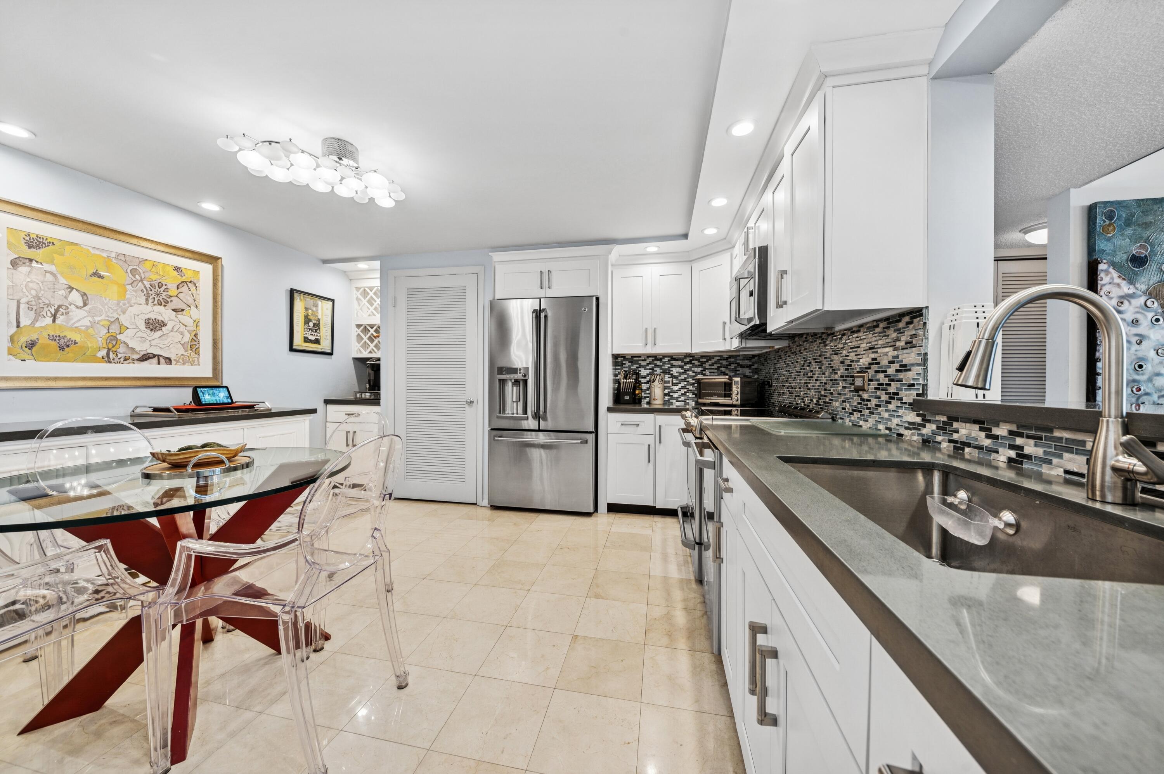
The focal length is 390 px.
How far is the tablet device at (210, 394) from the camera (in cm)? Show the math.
Endpoints: (191, 396), (231, 394)
True span: about 26.1 cm
Apparent span = sqrt((231 - 191)^2 + (396 - 394)^2) = 40 px
Distance = focal length * true span / apparent span = 390 * 26.1 / 40 = 254.5 cm
